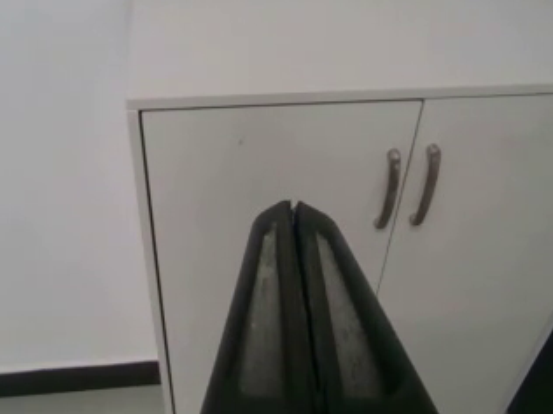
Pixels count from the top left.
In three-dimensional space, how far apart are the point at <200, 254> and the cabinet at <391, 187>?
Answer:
Around 7.8 inches
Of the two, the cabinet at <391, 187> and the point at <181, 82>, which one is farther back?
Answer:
The cabinet at <391, 187>
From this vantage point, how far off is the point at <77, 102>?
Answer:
Around 30.3 inches
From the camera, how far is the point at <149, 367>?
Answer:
Around 44.0 inches
